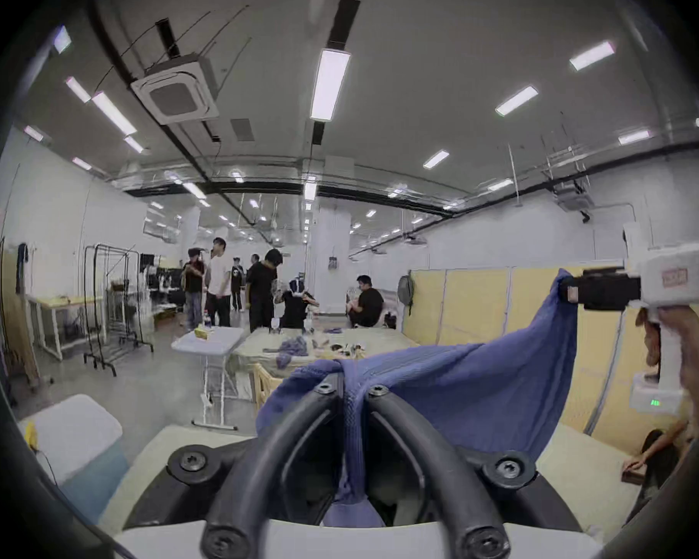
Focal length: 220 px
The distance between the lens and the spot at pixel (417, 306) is 10.2 feet.
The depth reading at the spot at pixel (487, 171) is 19.9 feet.
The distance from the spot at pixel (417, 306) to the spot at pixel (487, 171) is 21.0 feet.
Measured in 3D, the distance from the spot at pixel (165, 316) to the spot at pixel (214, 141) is 17.8 feet.
